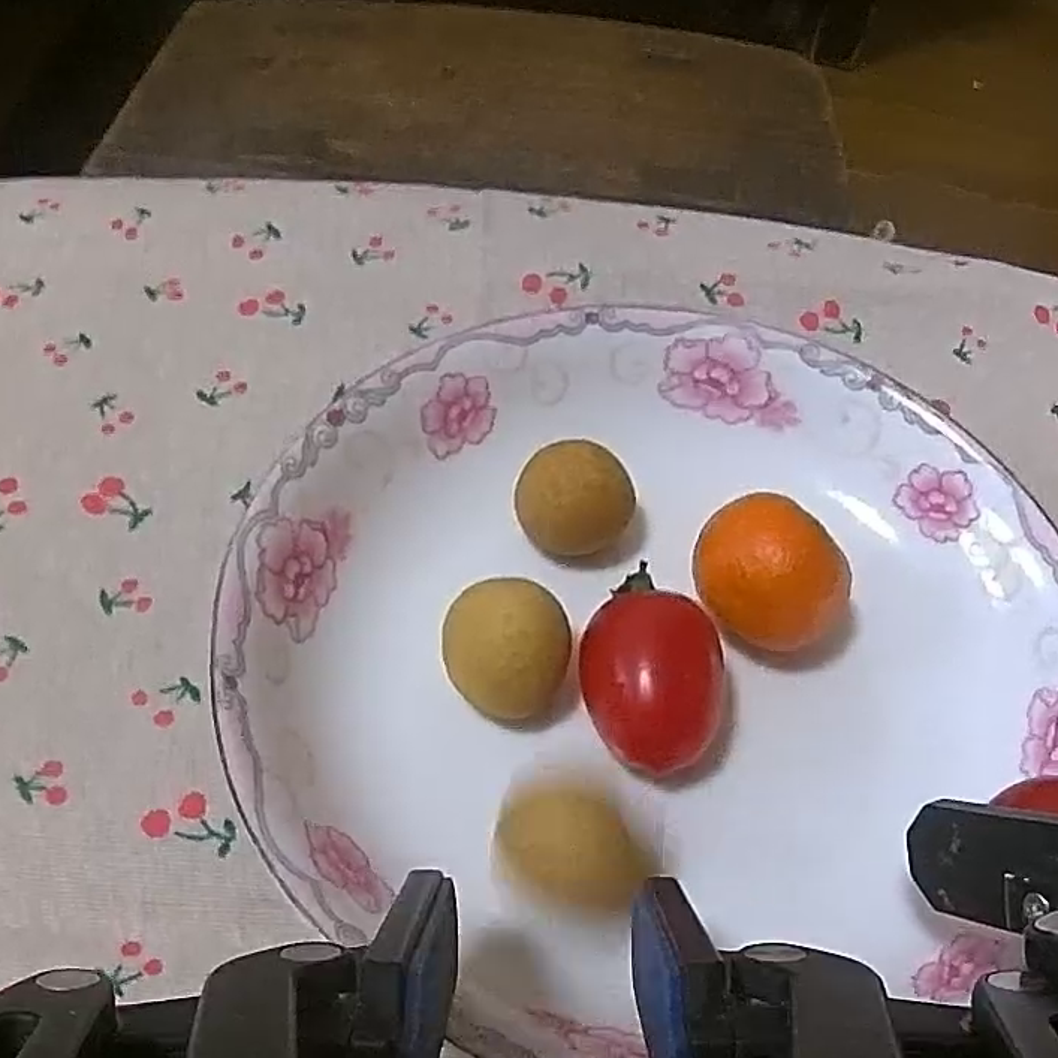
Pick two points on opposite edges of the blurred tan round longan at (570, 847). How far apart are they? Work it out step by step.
Actual size: about 2.5 cm
Edge pixels: (535, 901), (607, 794)
Size in pixels = sqrt((607 - 535)^2 + (901 - 794)^2) = 129 px
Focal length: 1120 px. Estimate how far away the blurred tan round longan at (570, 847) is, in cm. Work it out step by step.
Depth = focal length * actual size / size in pixels = 1120 * 2.5 / 129 = 21.7 cm
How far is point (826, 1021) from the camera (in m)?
0.09
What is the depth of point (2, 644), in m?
0.23
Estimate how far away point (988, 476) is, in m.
0.25
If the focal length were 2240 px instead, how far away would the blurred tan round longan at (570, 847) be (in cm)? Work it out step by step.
Depth = focal length * actual size / size in pixels = 2240 * 2.5 / 129 = 43.4 cm
